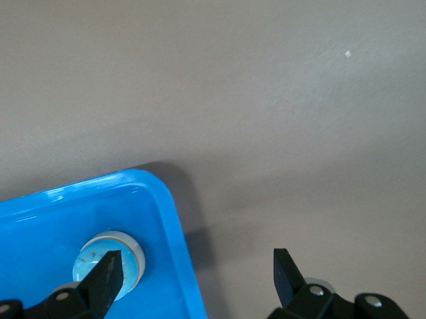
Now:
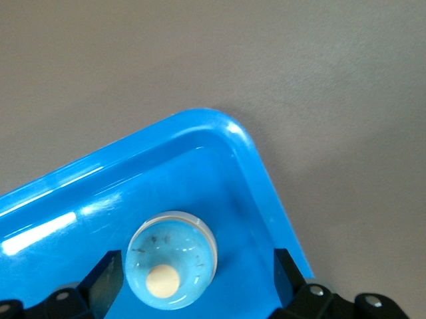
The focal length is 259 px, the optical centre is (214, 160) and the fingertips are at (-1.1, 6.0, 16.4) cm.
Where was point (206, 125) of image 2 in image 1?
[141, 183]
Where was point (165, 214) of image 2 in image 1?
[108, 233]
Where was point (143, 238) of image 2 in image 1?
[87, 252]
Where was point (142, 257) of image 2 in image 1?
[83, 266]
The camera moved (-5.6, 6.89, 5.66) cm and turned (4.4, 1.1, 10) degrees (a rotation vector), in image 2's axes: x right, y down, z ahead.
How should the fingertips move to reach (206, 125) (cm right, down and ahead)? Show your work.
Match in image 1: (141, 183)
Lens distortion: small
Without the rotation = (141, 183) rotated by (-4.4, -1.1, -10) degrees = (142, 216)
Parallax in y = 216 - 125 = 91 px
Pixels from centre = 216 - 160 = 56 px
Depth = (focal length * move down - pixels from centre * move ahead) / parallax = (259 * 6.89 - 56 * 5.66) / 91 = (1784.51 - 316.96) / 91 = 1467.55 / 91 = 16.1 cm
Right of the camera = (x - centre x) * depth / focal length = (206 - 214) * 16.1 / 259 = -0.5 cm
Down from the camera = (y - centre y) * depth / focal length = (125 - 160) * 16.1 / 259 = -2.2 cm
From the fingertips = (right, down, depth) - fingertips = (-0.5, -2.2, 16.1) - (-1.1, 6.0, 16.4) = (0.6, -8.2, -0.3) cm
Between the fingers? no
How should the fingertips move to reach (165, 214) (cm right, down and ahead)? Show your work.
Match in image 1: (108, 233)
Lens distortion: small
Without the rotation = (108, 233) rotated by (-4.4, -1.1, -10) degrees = (116, 274)
Parallax in y = 274 - 214 = 60 px
Pixels from centre = 274 - 160 = 114 px
Depth = (focal length * move down - pixels from centre * move ahead) / parallax = (259 * 6.89 - 114 * 5.66) / 60 = (1784.51 - 645.24) / 60 = 1139.27 / 60 = 19.0 cm
Right of the camera = (x - centre x) * depth / focal length = (165 - 214) * 19.0 / 259 = -3.6 cm
Down from the camera = (y - centre y) * depth / focal length = (214 - 160) * 19.0 / 259 = 4.0 cm
From the fingertips = (right, down, depth) - fingertips = (-3.6, 4.0, 19.0) - (-1.1, 6.0, 16.4) = (-2.5, -2.0, 2.6) cm
Between the fingers? no
